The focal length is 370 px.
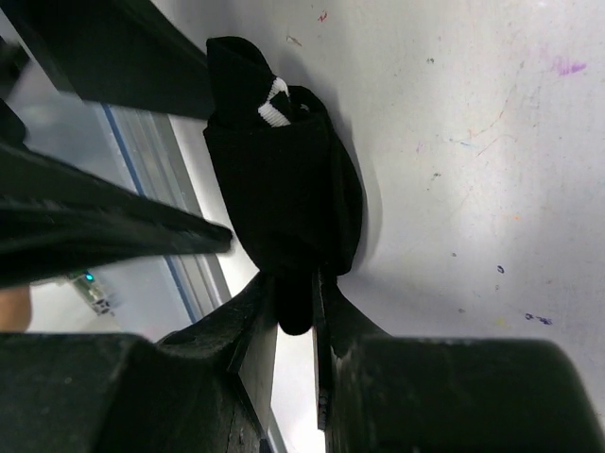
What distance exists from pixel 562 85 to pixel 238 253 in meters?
0.170

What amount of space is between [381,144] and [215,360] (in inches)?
3.21

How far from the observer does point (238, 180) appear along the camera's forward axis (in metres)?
0.115

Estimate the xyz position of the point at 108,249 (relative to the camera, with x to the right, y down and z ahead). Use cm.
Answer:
(-6.2, 0.8, 11.4)

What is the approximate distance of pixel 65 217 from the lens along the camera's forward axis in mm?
91

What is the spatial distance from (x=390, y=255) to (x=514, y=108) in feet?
0.201

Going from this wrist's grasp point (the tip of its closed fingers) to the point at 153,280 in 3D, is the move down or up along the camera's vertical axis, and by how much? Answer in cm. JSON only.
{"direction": "down", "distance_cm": 3.7}

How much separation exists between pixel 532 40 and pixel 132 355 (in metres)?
0.088

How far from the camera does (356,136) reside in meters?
0.116

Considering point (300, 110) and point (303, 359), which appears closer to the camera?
point (300, 110)

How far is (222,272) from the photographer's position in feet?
0.792

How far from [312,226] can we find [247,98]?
0.145 feet

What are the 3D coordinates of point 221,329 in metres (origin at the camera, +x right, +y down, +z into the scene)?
(-0.019, 0.023, 0.081)

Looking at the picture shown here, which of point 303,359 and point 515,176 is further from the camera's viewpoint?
point 303,359

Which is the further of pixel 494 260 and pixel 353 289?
pixel 353 289

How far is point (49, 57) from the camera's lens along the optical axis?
126 millimetres

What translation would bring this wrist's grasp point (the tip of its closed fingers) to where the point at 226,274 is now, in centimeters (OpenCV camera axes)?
(-4.8, 1.3, 8.7)

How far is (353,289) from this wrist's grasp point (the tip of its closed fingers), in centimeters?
2.4

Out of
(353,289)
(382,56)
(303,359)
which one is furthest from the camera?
(303,359)

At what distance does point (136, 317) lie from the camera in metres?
0.533

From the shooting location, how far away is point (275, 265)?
0.419ft

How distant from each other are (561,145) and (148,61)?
12.0 centimetres

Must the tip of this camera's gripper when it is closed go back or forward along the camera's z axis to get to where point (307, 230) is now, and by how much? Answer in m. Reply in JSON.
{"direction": "back", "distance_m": 0.027}

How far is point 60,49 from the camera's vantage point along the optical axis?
0.397 ft

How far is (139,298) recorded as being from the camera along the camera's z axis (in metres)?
0.456

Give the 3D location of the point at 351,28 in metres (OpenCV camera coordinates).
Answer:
(0.011, -0.054, 0.101)

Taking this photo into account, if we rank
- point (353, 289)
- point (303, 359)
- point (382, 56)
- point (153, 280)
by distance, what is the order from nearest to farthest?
point (382, 56) → point (353, 289) → point (303, 359) → point (153, 280)
